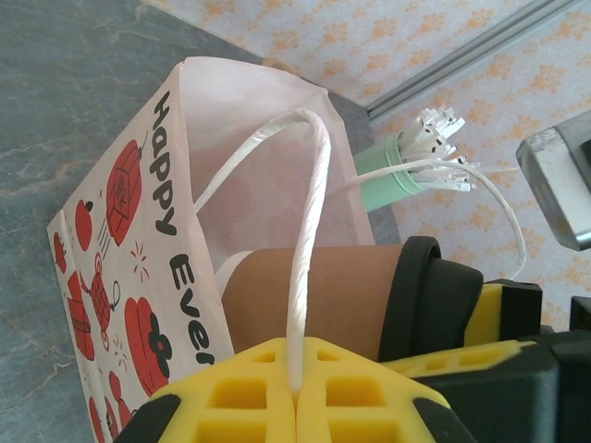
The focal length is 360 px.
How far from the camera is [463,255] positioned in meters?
0.769

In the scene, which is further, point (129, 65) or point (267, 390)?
point (129, 65)

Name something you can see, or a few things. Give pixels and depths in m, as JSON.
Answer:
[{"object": "takeout coffee", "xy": [350, 287], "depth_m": 0.132}]

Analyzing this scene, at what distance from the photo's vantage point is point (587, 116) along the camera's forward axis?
11.1 cm

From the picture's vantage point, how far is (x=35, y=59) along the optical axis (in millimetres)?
372

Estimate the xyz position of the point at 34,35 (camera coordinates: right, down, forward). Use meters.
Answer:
(-0.276, -0.197, 0.379)

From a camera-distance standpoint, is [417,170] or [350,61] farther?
[350,61]

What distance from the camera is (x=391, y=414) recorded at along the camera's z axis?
0.059 meters

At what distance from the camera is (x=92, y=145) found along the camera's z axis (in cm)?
38.6

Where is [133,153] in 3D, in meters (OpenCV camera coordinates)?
(-0.082, -0.034, 0.183)

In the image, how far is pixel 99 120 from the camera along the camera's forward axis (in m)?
0.401

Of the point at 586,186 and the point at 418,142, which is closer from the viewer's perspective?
the point at 586,186

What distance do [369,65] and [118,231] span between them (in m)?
0.715

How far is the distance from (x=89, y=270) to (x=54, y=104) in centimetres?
22.7

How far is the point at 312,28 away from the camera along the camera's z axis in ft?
2.108

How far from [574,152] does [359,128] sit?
75.4 centimetres

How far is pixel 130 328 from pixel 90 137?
27.7 cm

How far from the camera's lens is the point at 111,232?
0.680 ft
